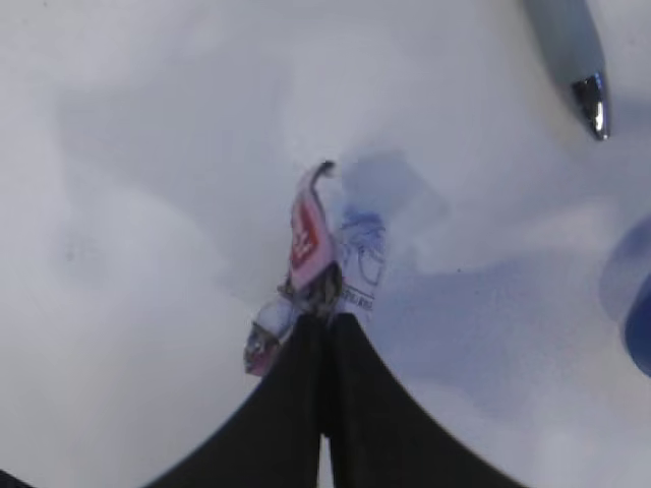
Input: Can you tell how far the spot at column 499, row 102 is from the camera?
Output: 12.2 cm.
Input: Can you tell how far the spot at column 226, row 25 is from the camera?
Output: 11.9 cm.
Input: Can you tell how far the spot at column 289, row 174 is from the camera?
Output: 13.1 cm.
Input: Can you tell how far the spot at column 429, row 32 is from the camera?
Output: 11.8 cm.
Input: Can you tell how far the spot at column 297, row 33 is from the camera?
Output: 11.9 cm.
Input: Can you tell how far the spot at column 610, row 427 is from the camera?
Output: 15.2 cm.
